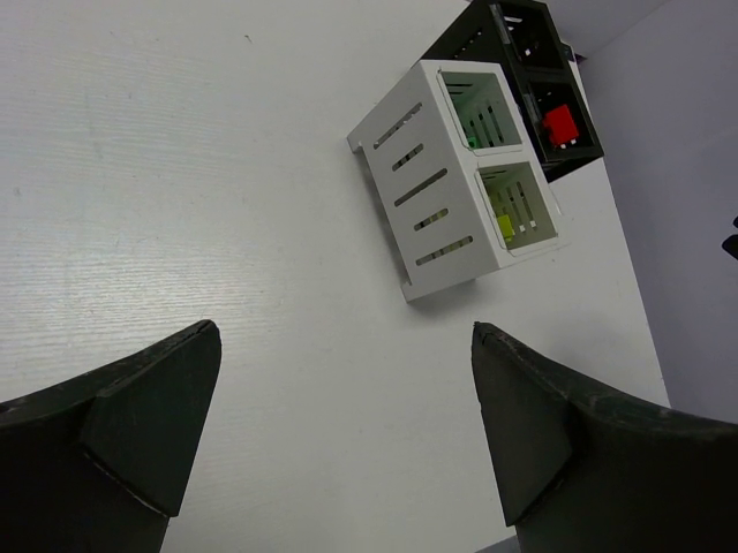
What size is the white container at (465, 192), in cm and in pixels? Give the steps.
True span ~ 18.5 cm
Edge pixels: (414, 67), (488, 271)
Apparent span = sqrt((488 - 414)**2 + (271 - 67)**2) = 217 px
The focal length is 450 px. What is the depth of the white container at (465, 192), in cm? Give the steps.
Depth = focal length * true span / apparent span = 450 * 18.5 / 217 = 38.4 cm
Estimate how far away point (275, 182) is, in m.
0.430
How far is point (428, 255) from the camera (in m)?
0.430
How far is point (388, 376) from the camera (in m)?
0.439
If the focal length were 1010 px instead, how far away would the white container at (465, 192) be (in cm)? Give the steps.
Depth = focal length * true span / apparent span = 1010 * 18.5 / 217 = 86.1 cm
